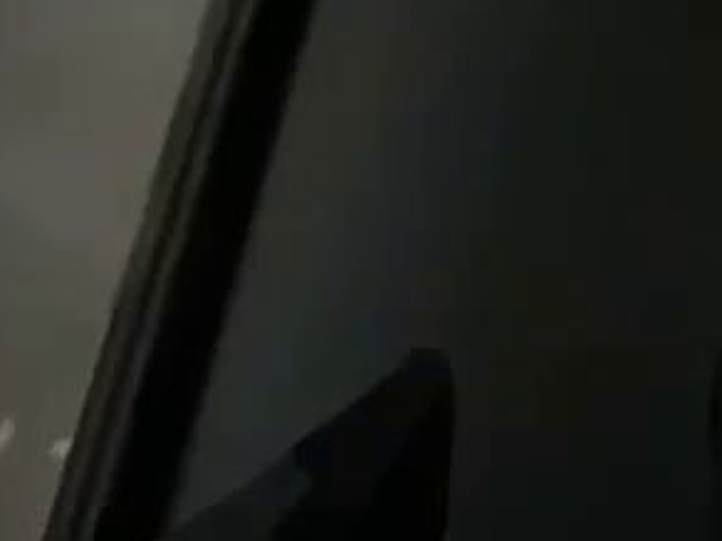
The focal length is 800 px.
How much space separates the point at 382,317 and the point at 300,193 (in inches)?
2.63

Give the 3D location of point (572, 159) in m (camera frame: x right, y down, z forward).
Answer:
(0.070, -0.037, 0.258)

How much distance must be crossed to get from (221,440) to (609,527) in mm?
149

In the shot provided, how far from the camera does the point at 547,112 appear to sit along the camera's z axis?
26.8cm

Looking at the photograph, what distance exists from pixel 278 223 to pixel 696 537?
7.53 inches

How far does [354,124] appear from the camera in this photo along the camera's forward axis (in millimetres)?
315

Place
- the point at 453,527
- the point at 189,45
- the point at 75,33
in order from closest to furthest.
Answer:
the point at 453,527, the point at 189,45, the point at 75,33

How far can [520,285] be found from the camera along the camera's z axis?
10.10 inches

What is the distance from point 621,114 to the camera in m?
0.252

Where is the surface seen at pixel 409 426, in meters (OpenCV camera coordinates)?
(0.005, 0.016, 0.081)

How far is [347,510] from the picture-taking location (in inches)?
2.62

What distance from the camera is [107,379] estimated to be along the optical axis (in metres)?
0.322

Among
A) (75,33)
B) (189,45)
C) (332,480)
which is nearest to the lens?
(332,480)

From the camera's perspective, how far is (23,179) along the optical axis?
189.5 centimetres

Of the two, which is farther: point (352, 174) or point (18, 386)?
point (18, 386)

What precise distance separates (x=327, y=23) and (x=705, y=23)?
158mm

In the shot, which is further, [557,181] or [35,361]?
[35,361]

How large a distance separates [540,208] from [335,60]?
0.118 meters

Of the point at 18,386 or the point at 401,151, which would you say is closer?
the point at 401,151

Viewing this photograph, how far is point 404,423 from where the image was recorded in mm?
82

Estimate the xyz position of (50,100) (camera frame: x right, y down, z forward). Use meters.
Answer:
(-0.684, -0.385, 1.922)

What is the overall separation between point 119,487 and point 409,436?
9.94 inches

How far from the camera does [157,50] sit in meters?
1.760
